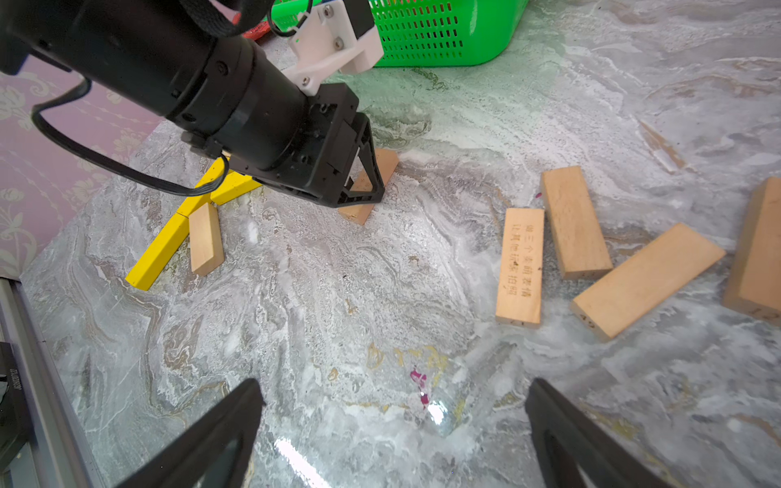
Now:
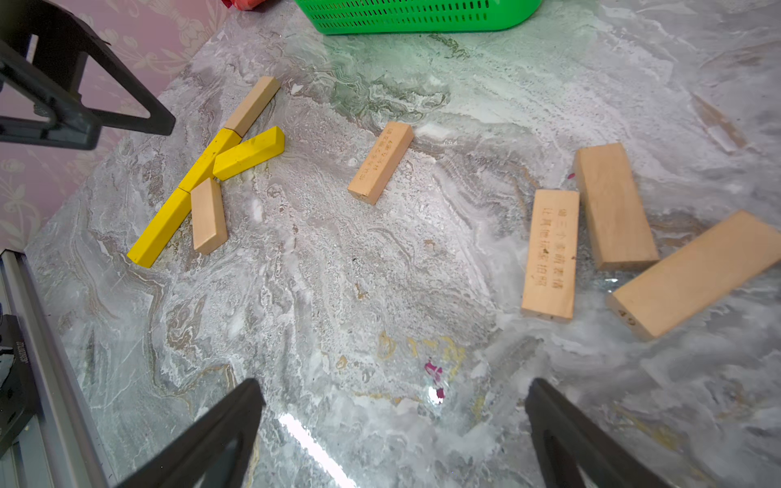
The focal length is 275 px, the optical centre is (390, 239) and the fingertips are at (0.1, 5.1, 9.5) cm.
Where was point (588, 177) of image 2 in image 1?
[551, 196]
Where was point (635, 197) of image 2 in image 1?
[591, 213]
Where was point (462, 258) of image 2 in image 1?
[443, 272]
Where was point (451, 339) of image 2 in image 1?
[434, 348]
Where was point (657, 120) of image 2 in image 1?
[611, 144]
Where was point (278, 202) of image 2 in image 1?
[273, 224]
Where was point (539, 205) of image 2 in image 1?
[510, 222]
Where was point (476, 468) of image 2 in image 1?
[458, 468]
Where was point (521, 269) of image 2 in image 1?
[496, 280]
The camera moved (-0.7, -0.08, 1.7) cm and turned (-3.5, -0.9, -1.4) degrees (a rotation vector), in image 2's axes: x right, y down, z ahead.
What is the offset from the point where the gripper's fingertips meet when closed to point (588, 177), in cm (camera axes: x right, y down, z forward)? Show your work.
In image 1: (551, 196)
Lens distortion: small
Corrected for the turn = (551, 196) rotated by (3.5, 0.9, 1.4) degrees = (560, 182)
Shift in x = 560 - 588 = -28 px
Pixels from centre = 560 - 390 = 170 px
Depth = (focal length · move right - pixels from centre · move ahead) / shift = (275 · (-0.7) - 170 · 1.7) / (-28) = (-192.5 - 289) / (-28) = -481.5 / (-28) = 17.2 cm
Right of the camera ≈ 12.4 cm
Down from the camera ≈ -3.6 cm
Offset = (right, down, depth) - fingertips = (12.4, -3.6, 17.2) - (0.1, 5.1, 9.5) = (12.3, -8.7, 7.7) cm
Would the fingertips close on that exact spot? no
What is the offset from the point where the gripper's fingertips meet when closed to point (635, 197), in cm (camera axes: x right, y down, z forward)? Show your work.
In image 1: (591, 213)
Lens distortion: small
Corrected for the turn = (591, 213) rotated by (3.5, 0.9, 1.4) degrees = (600, 201)
Shift in x = 600 - 635 = -35 px
Pixels from centre = 600 - 390 = 210 px
Depth = (focal length · move right - pixels from centre · move ahead) / shift = (275 · (-0.7) - 210 · 1.7) / (-35) = (-192.5 - 357) / (-35) = -549.5 / (-35) = 15.7 cm
Right of the camera ≈ 14.0 cm
Down from the camera ≈ -2.2 cm
Offset = (right, down, depth) - fingertips = (14.0, -2.2, 15.7) - (0.1, 5.1, 9.5) = (13.9, -7.3, 6.2) cm
Would the fingertips close on that exact spot? no
